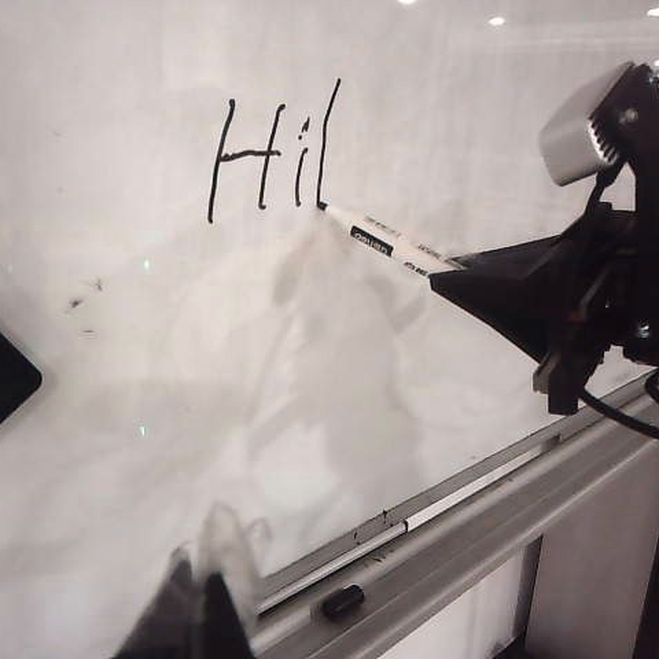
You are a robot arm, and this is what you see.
Along the gripper's pointing direction, the whiteboard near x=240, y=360 lies ahead of the fingertips by two hundred fifty-three millimetres.
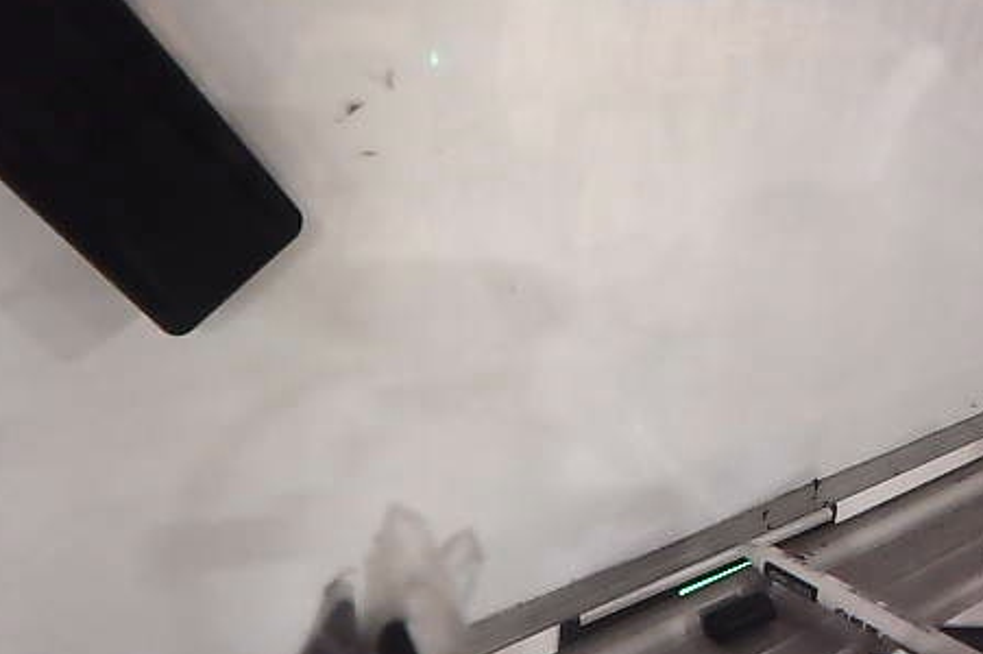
Along the gripper's pointing direction, the black eraser lies ahead of the fingertips by two hundred fifty-seven millimetres.
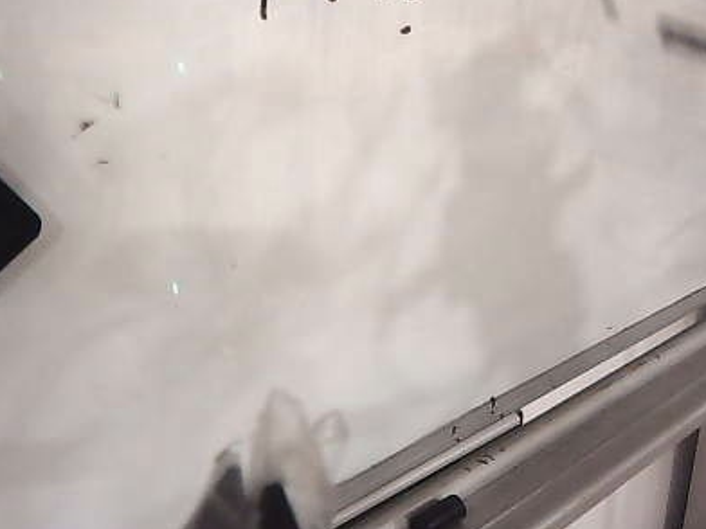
Along the gripper's pointing direction, the whiteboard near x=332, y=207 lies ahead of the fingertips by two hundred sixty-two millimetres.
